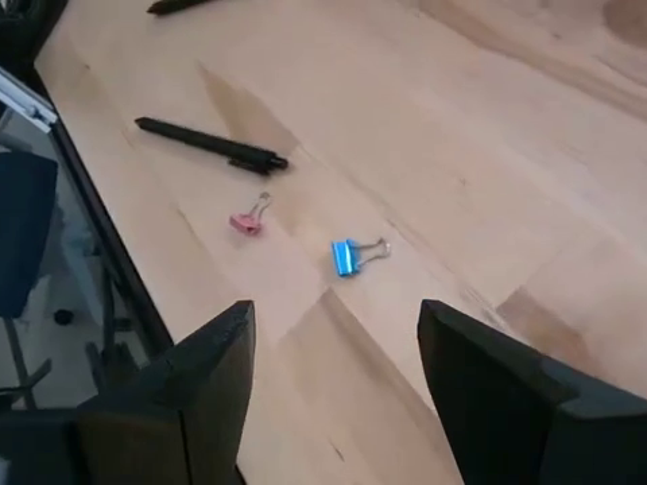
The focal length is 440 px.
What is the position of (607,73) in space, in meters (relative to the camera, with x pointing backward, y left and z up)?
(-0.164, -0.103, 0.062)

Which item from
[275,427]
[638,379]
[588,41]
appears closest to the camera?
[638,379]

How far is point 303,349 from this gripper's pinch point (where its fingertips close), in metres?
0.099

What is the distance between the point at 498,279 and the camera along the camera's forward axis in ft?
0.550

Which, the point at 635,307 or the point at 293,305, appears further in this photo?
the point at 293,305

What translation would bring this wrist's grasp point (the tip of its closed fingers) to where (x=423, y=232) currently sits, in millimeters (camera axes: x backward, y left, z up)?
(-76, -37, 23)

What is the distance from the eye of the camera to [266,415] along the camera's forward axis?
20.6cm

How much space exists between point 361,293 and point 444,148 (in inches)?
2.80

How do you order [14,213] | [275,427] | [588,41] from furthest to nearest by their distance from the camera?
[14,213] → [275,427] → [588,41]

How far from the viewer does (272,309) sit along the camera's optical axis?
0.711ft

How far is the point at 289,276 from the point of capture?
0.216 m

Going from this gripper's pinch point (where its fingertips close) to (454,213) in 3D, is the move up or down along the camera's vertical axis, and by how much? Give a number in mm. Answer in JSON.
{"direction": "up", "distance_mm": 30}

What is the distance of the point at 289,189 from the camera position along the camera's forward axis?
0.227 m

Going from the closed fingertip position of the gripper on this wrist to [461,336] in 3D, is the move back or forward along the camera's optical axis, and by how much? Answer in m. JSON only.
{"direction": "back", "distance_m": 0.025}

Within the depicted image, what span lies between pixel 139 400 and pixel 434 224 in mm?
147

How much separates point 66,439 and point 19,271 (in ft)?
4.951

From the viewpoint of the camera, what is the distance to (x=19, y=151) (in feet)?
4.353

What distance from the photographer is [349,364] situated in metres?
0.190

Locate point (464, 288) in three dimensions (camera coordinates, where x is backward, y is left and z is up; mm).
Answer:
(-173, -54, -18)

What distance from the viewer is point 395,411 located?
0.578 ft

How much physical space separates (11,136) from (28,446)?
171.5 centimetres

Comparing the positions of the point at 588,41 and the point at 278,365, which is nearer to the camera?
the point at 588,41

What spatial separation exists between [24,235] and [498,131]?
1451 mm

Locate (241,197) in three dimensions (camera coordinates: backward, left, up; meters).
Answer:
(-0.243, 0.046, 0.025)

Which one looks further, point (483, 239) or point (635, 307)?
point (483, 239)

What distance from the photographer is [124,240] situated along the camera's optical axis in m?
0.290

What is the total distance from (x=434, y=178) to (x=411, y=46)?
68 millimetres
